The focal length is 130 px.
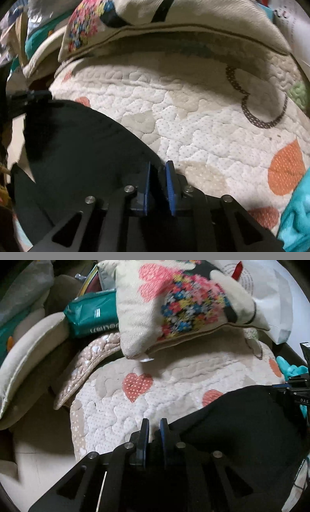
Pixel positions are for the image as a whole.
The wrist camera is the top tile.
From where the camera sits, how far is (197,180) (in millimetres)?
115

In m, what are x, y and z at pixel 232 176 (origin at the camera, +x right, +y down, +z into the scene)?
(0.081, 0.052, 0.108)

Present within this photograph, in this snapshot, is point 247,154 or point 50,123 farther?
point 50,123

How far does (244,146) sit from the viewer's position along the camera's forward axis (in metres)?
0.119

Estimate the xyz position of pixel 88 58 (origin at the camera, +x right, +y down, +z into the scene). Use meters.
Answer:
(-0.146, -0.149, 0.224)

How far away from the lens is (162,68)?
0.176 m

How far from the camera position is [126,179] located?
0.364 feet

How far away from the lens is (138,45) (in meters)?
0.193

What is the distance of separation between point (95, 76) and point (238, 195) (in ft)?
0.893

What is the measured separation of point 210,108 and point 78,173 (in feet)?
0.571

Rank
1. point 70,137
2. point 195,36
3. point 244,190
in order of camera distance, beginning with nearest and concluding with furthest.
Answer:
point 244,190 → point 70,137 → point 195,36

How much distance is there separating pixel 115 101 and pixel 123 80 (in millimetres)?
39

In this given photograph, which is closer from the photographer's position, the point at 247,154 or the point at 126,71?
the point at 247,154

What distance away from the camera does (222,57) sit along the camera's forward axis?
156 millimetres

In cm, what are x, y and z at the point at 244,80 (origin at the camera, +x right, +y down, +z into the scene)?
(13.0, -6.8, 14.3)

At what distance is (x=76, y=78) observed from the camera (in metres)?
0.214

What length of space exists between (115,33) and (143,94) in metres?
0.114

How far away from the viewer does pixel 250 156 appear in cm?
11.2

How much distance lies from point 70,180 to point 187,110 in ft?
0.538

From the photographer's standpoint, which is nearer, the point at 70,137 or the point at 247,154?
the point at 247,154

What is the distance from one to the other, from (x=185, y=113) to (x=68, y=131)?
152 mm

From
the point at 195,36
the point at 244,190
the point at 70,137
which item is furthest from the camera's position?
the point at 195,36

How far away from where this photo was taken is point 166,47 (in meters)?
0.180
